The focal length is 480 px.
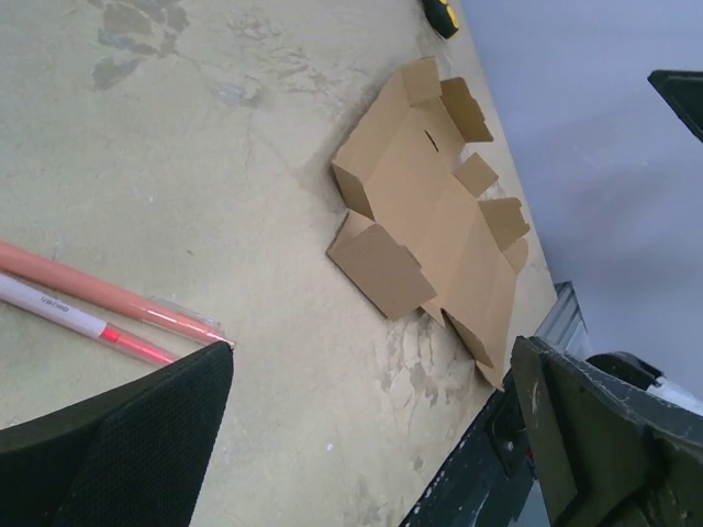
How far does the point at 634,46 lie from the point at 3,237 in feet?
2.402

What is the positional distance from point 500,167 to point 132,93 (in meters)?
0.518

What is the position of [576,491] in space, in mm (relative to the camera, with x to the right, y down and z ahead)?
(53, 54, 107)

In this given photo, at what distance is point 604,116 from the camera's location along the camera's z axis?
0.667 meters

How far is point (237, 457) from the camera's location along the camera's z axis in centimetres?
29.4

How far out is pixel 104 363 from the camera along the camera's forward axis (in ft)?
0.831

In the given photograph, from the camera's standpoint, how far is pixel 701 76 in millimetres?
359

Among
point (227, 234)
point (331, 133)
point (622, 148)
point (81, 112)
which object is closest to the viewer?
point (81, 112)

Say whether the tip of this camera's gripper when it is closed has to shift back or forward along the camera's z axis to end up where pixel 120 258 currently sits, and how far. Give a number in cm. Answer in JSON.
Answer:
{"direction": "forward", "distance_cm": 12.2}

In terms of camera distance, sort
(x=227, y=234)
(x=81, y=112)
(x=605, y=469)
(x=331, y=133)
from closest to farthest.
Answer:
(x=605, y=469), (x=81, y=112), (x=227, y=234), (x=331, y=133)

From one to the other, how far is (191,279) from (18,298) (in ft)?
0.285

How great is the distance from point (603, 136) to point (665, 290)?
259 mm

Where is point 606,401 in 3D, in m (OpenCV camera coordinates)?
(0.053, 0.028, 0.092)

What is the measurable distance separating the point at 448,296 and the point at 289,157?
0.755ft

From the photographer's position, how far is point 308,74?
413mm

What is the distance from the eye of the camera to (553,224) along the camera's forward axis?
0.767 m

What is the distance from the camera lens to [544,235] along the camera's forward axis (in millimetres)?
783

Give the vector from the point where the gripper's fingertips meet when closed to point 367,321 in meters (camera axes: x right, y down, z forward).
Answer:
(0.005, 0.024, 0.254)

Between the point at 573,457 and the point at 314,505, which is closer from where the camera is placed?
the point at 573,457

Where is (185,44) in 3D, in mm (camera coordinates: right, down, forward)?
(-110, -147, 330)

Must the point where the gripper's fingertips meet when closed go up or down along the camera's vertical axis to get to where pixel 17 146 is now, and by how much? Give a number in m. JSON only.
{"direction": "up", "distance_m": 0.082}

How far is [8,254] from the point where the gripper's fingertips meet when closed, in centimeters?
18.5

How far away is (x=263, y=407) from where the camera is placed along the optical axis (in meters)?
0.313

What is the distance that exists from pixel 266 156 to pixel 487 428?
1.170 feet

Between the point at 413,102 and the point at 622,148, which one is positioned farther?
the point at 622,148

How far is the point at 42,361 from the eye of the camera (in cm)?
23.5

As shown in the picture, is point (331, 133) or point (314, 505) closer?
point (314, 505)
